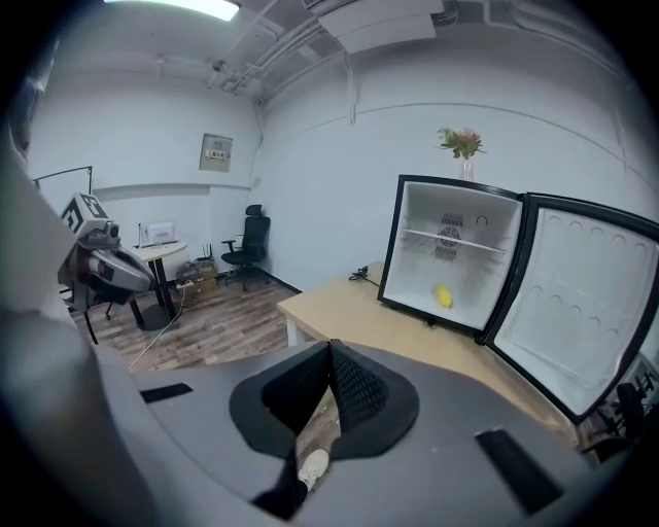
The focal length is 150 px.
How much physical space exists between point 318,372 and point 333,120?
1985 mm

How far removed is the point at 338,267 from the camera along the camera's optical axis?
1566mm

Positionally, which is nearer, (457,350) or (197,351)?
(457,350)

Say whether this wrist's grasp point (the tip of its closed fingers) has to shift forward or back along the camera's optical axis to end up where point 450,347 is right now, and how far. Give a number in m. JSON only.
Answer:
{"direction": "forward", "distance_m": 0.264}

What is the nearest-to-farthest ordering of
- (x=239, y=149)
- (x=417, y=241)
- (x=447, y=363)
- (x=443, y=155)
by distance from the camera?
(x=447, y=363) → (x=417, y=241) → (x=443, y=155) → (x=239, y=149)

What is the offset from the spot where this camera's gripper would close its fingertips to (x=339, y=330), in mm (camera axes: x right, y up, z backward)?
(34, -147, -331)

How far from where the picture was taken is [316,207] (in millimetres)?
1602

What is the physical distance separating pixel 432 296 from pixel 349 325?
0.384 m

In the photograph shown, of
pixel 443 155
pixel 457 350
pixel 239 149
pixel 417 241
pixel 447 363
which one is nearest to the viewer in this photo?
pixel 447 363

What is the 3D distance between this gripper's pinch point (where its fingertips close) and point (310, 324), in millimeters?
371

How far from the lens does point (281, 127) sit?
1733 millimetres

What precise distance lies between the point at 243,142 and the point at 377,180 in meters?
2.214

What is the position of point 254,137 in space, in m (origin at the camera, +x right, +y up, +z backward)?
(-1.219, 2.042, -1.958)

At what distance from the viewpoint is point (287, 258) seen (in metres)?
2.031

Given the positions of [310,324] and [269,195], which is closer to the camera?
[310,324]

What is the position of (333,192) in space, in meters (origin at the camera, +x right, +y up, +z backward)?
(0.028, 0.696, -1.453)

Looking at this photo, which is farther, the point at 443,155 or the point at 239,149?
the point at 239,149

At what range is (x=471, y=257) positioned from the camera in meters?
0.513

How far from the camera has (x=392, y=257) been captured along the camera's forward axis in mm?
521

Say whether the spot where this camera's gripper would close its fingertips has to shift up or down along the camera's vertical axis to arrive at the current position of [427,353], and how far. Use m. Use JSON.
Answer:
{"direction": "down", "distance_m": 0.198}

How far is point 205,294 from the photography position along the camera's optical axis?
5.510ft

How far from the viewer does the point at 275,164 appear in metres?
1.897

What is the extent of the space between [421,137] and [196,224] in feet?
9.017

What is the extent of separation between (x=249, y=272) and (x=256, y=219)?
91.1 centimetres

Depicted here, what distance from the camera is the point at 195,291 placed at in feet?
5.386

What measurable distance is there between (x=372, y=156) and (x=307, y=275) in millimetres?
1423

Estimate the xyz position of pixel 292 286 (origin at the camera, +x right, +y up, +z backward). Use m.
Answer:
(-0.508, -0.317, -2.070)
